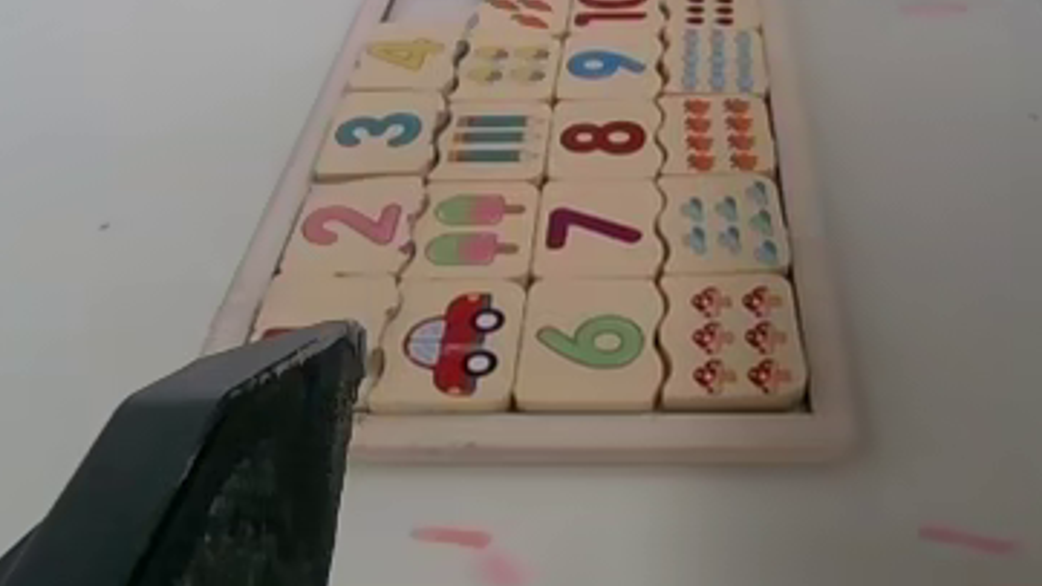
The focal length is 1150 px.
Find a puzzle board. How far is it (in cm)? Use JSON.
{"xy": [549, 186], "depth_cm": 27.3}
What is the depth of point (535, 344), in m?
0.231
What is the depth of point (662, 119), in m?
0.297
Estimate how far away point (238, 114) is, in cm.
30.6
